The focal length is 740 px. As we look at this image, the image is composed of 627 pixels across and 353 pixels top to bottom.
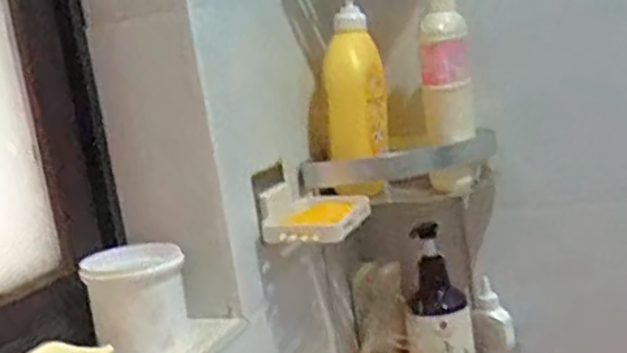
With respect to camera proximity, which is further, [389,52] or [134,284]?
[389,52]

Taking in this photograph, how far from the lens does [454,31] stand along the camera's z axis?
2.673 feet

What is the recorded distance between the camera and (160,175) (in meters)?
0.735

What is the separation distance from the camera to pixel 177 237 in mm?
737

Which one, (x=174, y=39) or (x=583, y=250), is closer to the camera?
(x=174, y=39)

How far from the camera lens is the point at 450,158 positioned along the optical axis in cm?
85.1

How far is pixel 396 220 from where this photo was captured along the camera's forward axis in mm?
910

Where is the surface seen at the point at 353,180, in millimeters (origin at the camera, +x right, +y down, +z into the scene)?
(47, 5, 849)

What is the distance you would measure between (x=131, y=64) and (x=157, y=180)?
0.379ft

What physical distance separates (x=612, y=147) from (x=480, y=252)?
0.516 m

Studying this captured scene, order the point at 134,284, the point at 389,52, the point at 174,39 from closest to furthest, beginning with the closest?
the point at 134,284
the point at 174,39
the point at 389,52

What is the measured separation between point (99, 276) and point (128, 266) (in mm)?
25

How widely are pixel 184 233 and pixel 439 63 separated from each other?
1.123 ft

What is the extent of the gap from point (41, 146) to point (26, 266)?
0.108 metres

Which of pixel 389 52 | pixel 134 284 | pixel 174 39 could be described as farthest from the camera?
pixel 389 52

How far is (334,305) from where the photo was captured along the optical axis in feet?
3.074

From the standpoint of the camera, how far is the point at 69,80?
2.264 feet

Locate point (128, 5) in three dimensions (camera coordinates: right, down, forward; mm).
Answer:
(-169, -156, 685)

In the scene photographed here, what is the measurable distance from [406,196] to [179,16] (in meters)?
0.349

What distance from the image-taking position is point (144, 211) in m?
0.746

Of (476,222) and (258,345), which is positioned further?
(476,222)

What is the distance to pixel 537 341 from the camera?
969 millimetres

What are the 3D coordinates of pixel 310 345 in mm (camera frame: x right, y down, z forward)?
(-3, 199, 865)
